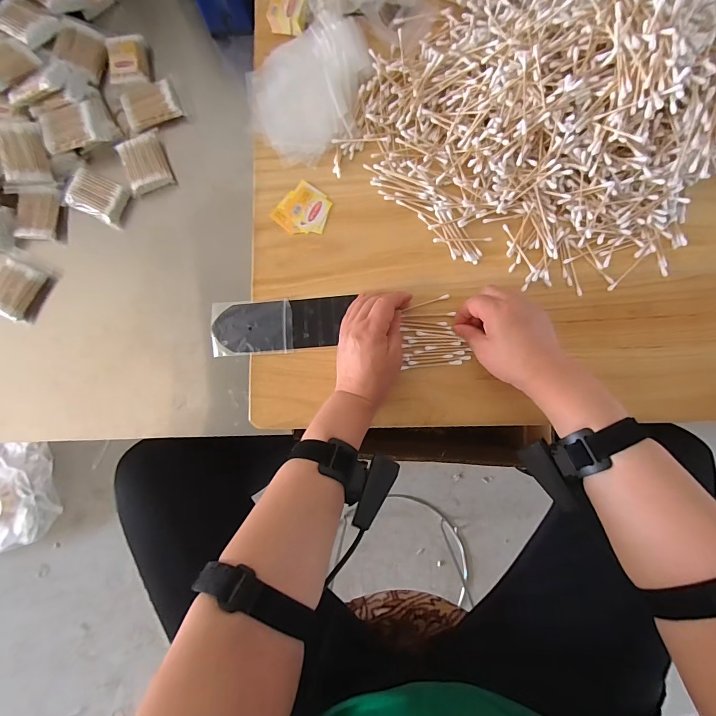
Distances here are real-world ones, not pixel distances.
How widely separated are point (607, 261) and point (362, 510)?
39.3cm

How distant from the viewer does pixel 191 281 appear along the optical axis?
526 millimetres

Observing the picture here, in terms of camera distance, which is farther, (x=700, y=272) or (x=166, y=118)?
(x=166, y=118)

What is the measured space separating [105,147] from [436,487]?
91.5cm

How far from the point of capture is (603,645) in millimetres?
407

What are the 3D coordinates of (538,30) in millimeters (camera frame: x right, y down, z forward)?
(185, -334, 375)

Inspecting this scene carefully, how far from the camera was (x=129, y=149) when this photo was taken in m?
0.529

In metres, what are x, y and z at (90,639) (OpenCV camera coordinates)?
(-0.655, 0.690, 0.928)

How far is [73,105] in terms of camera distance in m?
0.520

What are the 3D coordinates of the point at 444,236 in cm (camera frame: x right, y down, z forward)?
(10.5, -14.7, 44.9)

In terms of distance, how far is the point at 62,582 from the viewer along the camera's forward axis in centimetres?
93.2

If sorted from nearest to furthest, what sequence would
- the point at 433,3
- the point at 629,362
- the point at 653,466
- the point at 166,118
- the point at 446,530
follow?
the point at 653,466, the point at 629,362, the point at 433,3, the point at 166,118, the point at 446,530

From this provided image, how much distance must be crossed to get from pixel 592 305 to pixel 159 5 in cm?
84.8

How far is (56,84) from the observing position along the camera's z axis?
493mm

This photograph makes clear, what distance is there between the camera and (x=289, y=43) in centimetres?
47.8

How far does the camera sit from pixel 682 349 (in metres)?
0.422

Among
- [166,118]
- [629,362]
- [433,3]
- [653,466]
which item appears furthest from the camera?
[166,118]

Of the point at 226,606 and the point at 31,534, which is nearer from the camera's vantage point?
the point at 226,606

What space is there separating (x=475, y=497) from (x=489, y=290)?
2.197 ft

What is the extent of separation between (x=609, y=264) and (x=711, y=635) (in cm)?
35.2

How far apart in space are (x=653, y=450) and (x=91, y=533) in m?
1.177

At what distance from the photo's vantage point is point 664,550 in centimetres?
27.2

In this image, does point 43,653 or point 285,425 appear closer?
point 285,425
